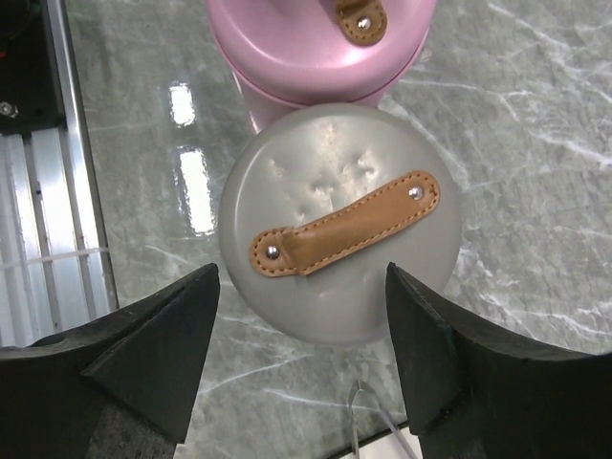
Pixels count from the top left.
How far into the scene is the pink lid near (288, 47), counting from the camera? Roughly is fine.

about 157 mm

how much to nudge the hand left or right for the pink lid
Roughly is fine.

left by 6 mm

